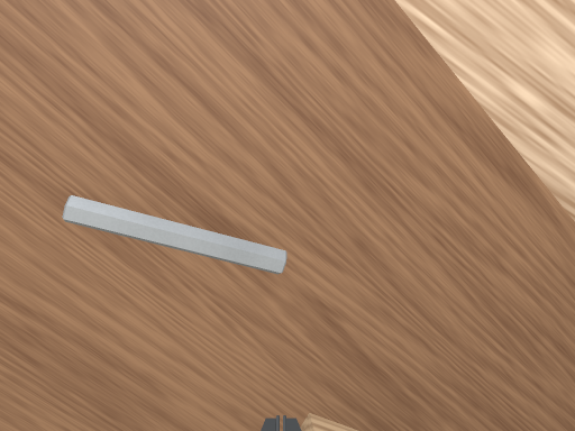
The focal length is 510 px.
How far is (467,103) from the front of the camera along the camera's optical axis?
0.178m

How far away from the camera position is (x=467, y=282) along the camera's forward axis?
0.200 metres

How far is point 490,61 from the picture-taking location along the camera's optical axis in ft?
0.573

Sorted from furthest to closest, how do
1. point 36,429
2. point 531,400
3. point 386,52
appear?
point 531,400 > point 36,429 > point 386,52

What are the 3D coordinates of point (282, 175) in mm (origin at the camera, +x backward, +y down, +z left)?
(-176, -14, 2)

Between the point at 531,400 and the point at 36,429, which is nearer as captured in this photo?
the point at 36,429

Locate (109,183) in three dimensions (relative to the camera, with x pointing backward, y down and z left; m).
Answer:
(-0.168, -0.011, 0.058)

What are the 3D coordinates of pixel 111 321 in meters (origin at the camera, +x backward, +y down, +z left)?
(-0.183, 0.038, 0.063)

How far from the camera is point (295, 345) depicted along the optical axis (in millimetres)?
197

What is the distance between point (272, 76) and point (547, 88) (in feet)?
0.320

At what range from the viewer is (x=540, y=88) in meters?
0.180

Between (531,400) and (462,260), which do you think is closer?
(462,260)

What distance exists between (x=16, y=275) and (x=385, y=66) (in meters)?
0.142

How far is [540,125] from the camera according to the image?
18.4 cm

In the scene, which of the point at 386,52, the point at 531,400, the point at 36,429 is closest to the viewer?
the point at 386,52

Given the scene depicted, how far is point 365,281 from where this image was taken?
0.633ft

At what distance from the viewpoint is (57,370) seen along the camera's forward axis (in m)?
0.186

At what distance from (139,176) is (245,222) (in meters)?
0.039

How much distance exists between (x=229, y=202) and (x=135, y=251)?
37 millimetres

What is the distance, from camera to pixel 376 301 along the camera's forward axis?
196mm

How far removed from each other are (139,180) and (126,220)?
0.047 feet

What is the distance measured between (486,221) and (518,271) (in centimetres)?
2.7

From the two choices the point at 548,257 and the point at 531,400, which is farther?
the point at 531,400
